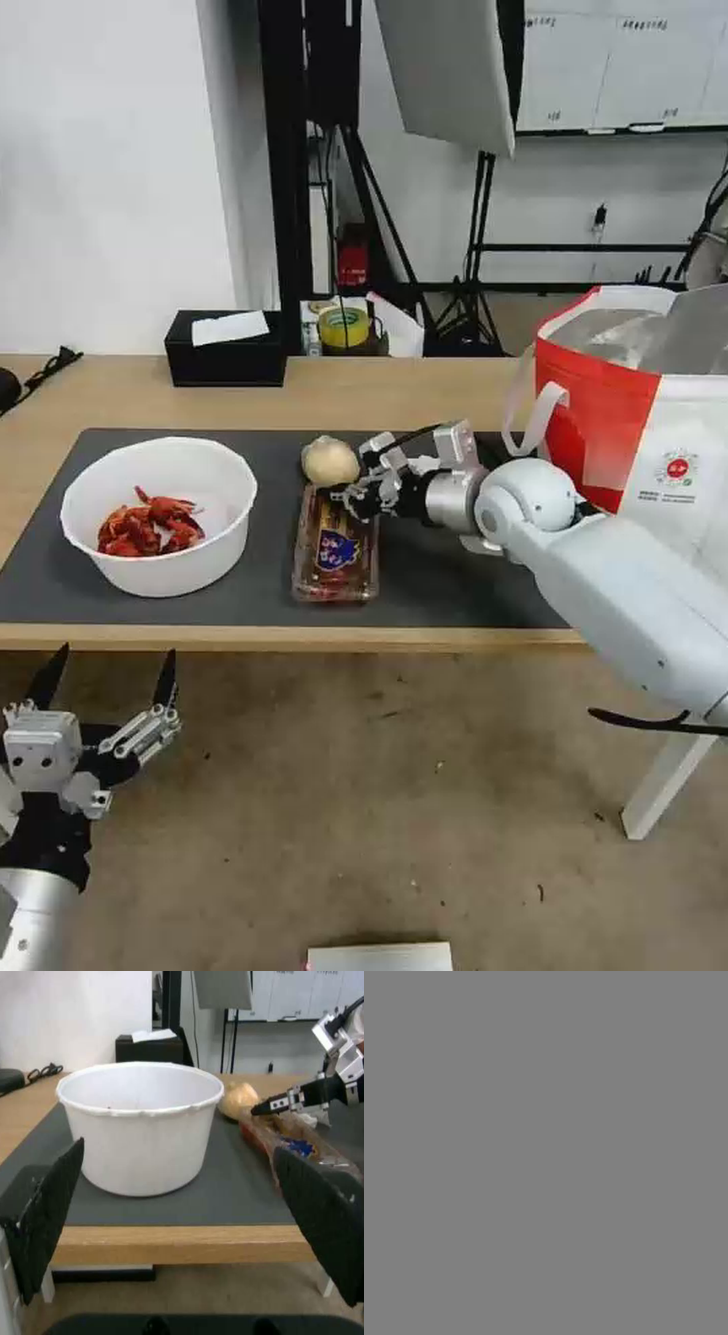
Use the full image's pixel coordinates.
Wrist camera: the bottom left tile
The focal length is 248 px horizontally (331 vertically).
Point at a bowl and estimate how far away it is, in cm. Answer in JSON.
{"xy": [141, 1122], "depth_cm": 26.9}
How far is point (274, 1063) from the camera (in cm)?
308.5
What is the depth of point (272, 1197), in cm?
32.2
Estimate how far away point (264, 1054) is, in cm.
304.1
